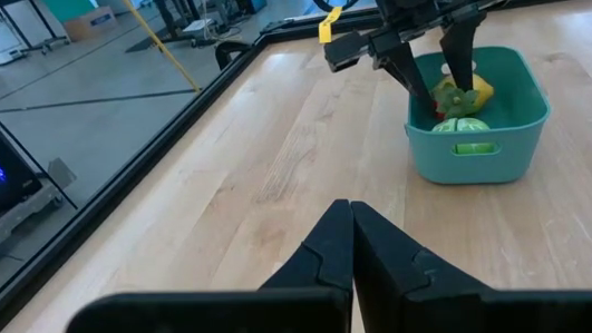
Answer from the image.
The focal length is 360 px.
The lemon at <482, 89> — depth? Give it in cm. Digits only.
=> 34
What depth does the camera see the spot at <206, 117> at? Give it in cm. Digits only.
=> 52
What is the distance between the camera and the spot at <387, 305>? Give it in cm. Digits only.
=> 7
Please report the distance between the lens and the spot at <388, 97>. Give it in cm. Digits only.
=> 44
